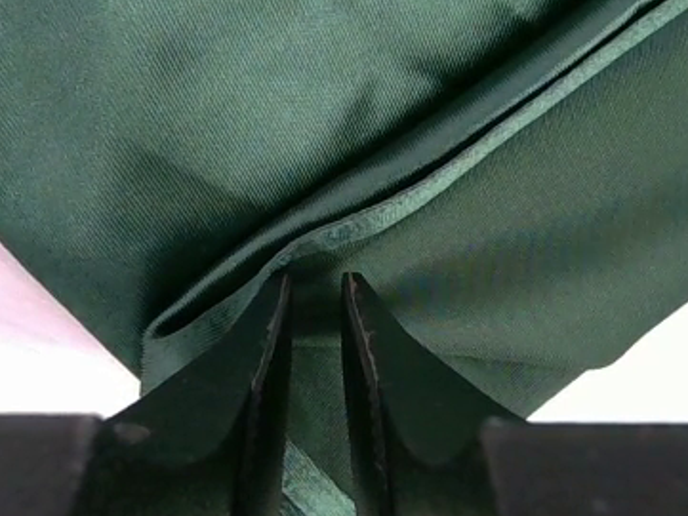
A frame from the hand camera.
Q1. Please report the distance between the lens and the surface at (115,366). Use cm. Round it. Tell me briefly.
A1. The surface at (115,366) has a depth from the camera of 15 cm.

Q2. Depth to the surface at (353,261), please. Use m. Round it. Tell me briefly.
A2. The surface at (353,261) has a depth from the camera of 0.15 m.

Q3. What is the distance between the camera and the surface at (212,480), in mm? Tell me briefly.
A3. Along the camera's viewing axis, the surface at (212,480) is 53 mm out.

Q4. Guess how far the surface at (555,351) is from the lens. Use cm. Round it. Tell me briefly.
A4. The distance from the camera to the surface at (555,351) is 18 cm.

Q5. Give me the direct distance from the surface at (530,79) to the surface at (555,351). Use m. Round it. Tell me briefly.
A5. From the surface at (530,79) to the surface at (555,351) it is 0.07 m.

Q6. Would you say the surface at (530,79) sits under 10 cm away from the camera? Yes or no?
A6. No.

